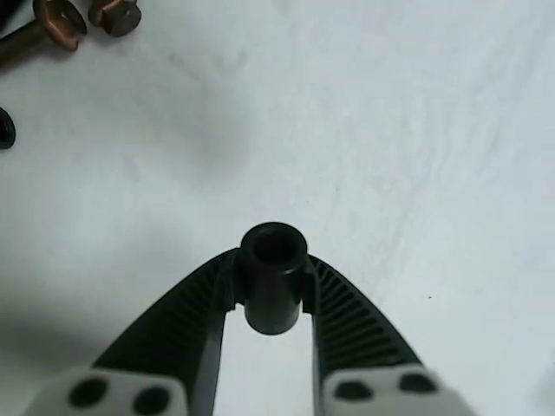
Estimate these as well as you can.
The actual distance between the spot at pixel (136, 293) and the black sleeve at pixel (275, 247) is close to 99 mm.
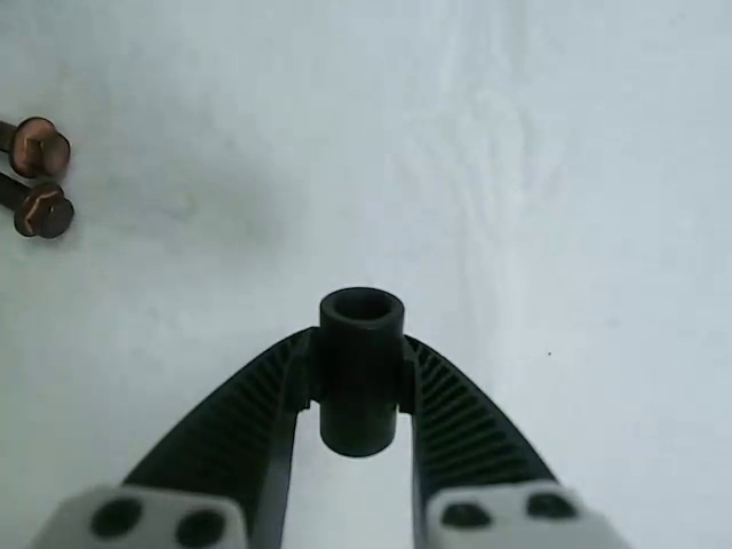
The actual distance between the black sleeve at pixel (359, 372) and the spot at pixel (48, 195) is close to 130 mm.
